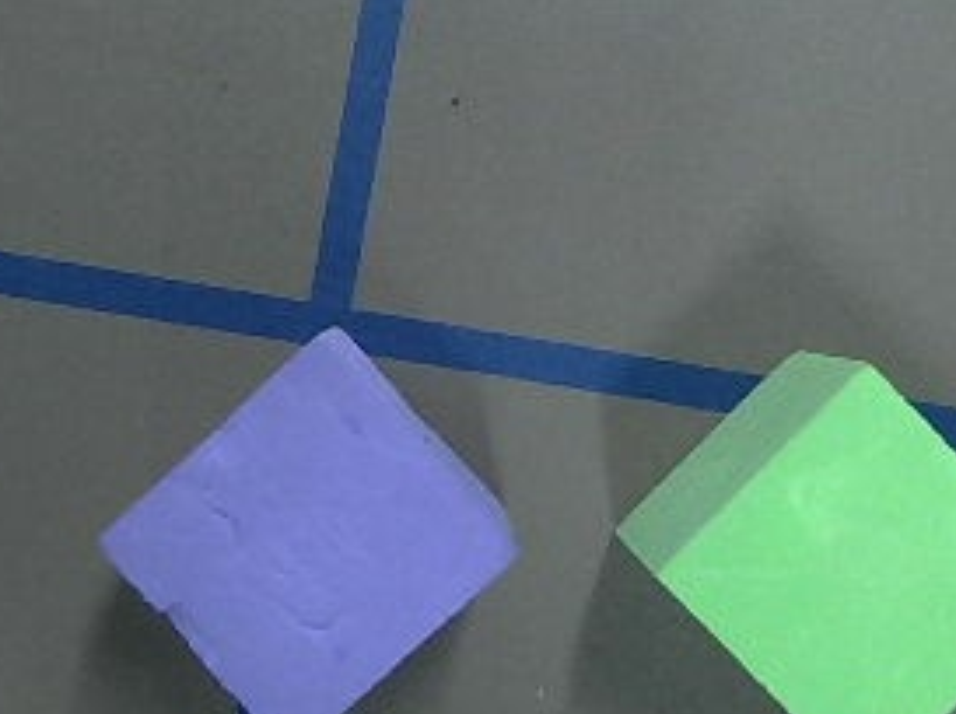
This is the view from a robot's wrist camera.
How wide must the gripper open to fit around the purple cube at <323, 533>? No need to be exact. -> 6 centimeters or so.
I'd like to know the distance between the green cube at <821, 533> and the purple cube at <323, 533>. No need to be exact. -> Somewhere around 10 centimeters.
